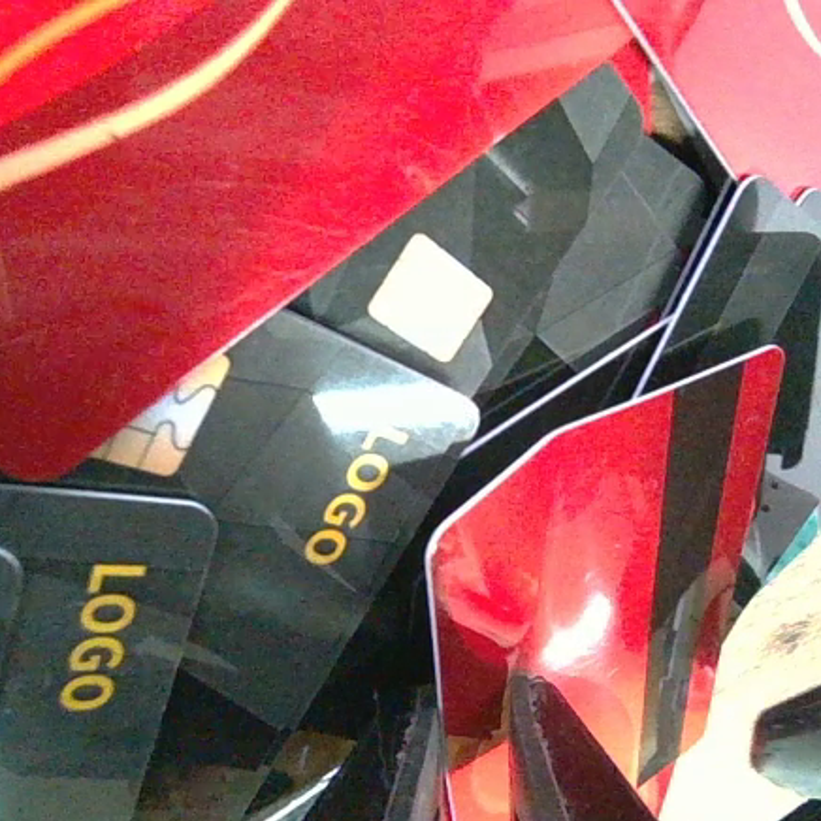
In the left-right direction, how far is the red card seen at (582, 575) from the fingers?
Right: 13 millimeters
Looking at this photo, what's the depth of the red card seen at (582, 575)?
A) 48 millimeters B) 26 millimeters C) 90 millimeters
C
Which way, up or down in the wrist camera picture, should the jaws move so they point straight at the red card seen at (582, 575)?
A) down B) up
B
